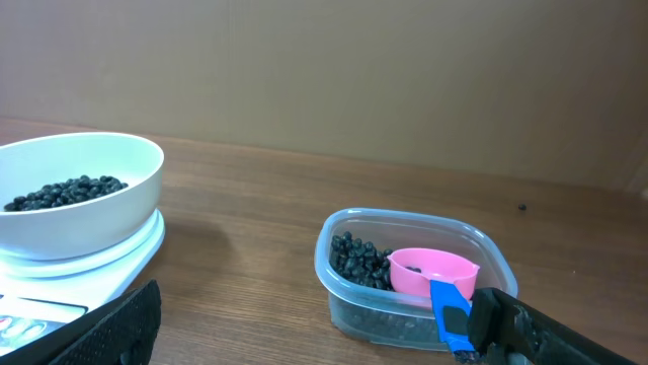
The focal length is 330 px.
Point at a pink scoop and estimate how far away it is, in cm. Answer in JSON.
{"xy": [443, 267], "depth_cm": 31.5}
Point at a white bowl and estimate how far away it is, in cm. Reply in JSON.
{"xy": [64, 232], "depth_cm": 25.5}
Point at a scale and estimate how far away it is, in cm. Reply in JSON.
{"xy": [53, 290], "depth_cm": 27.3}
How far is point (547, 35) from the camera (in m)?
0.505
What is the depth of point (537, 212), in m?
0.505
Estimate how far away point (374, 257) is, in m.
0.325
